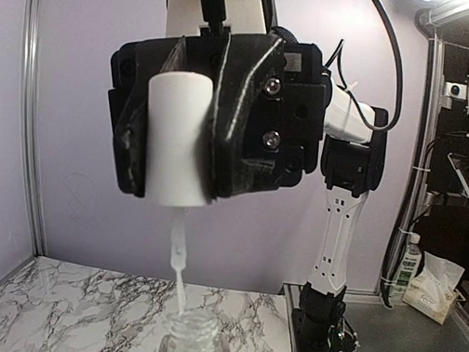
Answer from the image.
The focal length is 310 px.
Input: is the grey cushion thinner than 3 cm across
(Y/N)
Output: I can't spot any grey cushion.
